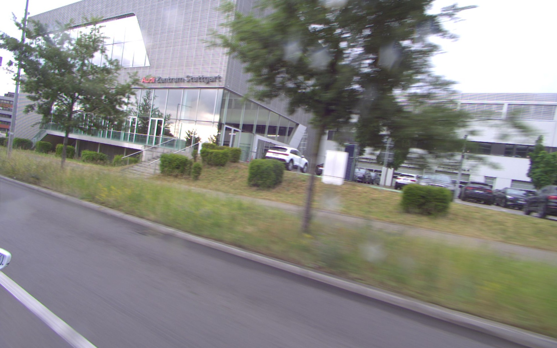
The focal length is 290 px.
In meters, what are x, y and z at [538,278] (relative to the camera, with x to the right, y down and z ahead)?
(4.26, 1.54, 4.71)

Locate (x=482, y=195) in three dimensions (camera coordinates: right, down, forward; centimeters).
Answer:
(1555, 101, 2191)

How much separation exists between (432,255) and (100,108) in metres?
13.6

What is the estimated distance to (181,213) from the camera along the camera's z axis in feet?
25.2

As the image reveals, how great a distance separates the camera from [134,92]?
1408cm

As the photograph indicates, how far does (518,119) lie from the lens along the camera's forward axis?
4112mm

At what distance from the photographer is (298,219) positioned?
26.7ft

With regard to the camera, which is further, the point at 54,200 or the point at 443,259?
the point at 54,200

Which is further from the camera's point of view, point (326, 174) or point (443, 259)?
point (326, 174)

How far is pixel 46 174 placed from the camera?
1162 centimetres

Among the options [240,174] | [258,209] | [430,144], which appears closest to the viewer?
[430,144]

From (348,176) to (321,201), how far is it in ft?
16.1

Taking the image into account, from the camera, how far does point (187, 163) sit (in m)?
17.6

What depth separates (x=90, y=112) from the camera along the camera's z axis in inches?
530

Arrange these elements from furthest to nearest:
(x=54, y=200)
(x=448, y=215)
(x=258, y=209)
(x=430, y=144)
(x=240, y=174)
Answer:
(x=240, y=174)
(x=448, y=215)
(x=54, y=200)
(x=258, y=209)
(x=430, y=144)

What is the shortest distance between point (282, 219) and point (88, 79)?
36.9ft

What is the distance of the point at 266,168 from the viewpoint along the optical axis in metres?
14.9

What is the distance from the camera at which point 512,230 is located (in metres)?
10.2

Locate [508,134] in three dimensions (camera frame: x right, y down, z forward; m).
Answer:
(3.46, -0.69, 4.33)

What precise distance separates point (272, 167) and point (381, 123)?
31.7ft

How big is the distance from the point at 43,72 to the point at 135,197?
705 cm

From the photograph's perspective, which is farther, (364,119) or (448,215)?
(448,215)

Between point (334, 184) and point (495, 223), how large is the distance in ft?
23.6
